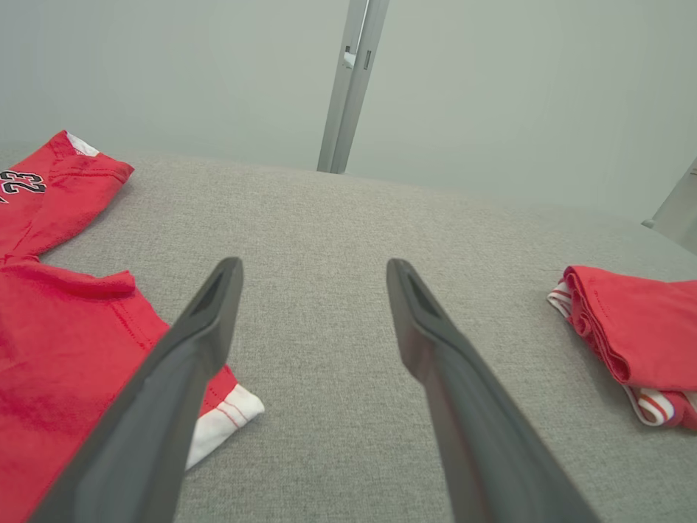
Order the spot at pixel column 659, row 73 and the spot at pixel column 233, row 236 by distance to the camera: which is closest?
The spot at pixel column 233, row 236.
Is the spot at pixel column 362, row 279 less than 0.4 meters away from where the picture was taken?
Yes.
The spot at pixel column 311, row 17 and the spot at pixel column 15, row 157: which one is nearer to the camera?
The spot at pixel column 15, row 157.
